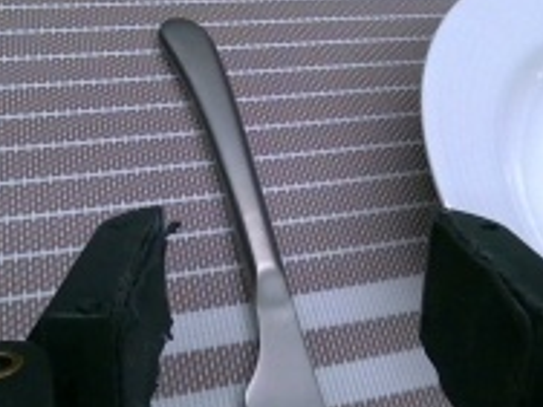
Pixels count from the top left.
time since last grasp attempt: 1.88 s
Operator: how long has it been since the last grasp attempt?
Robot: 1.88 s
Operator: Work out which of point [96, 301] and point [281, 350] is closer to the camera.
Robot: point [96, 301]
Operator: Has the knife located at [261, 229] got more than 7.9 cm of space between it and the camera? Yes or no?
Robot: yes
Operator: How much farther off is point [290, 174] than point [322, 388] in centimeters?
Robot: 3.7 cm
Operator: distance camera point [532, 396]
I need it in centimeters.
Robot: 7.6 cm
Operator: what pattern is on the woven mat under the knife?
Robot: stripes
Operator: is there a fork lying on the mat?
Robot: no, there's no fork
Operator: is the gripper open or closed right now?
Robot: the gripper is open.
